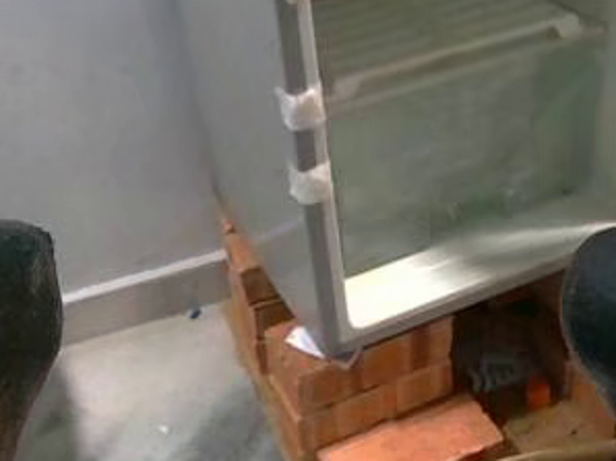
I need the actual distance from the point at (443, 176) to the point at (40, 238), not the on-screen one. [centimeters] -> roughly 88.4 centimeters
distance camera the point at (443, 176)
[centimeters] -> It's 96.0 centimeters away.
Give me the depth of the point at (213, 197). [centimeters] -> Looks like 124.5 centimeters.
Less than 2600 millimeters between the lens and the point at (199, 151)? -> yes
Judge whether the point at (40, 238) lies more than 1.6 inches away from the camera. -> yes
